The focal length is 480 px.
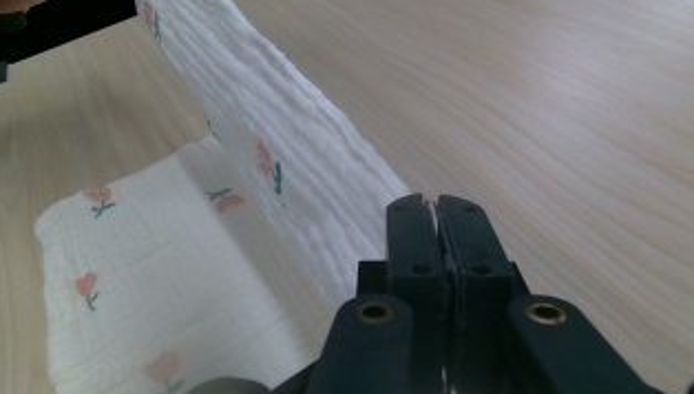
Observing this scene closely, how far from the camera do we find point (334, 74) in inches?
15.15

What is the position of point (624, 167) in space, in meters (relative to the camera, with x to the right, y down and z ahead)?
(0.159, -0.017, 0.262)

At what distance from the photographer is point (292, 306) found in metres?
0.243

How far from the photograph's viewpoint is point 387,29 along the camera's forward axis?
420 millimetres

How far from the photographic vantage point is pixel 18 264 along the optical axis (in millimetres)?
305

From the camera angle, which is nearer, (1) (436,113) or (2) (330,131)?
(2) (330,131)

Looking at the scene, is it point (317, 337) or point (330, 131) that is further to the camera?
point (317, 337)

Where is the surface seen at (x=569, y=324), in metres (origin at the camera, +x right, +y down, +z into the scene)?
(0.030, 0.017, 0.063)

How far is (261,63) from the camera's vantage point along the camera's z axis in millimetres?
188

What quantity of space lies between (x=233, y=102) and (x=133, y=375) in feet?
0.455

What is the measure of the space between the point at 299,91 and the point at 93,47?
0.434m

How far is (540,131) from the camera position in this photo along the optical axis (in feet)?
0.968

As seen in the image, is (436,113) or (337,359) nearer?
(337,359)

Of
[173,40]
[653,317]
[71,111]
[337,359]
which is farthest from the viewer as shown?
[71,111]

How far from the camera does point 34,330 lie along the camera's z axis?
10.47 inches

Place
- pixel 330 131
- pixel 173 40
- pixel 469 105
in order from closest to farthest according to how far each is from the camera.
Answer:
pixel 330 131
pixel 173 40
pixel 469 105

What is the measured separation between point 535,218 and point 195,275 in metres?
0.188

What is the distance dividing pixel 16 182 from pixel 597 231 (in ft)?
1.283

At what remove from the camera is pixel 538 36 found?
0.369m

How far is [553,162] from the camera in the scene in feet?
0.904

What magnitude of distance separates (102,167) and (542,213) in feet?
0.989

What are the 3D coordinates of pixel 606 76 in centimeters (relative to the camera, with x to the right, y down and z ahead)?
(18.0, -8.4, 32.0)
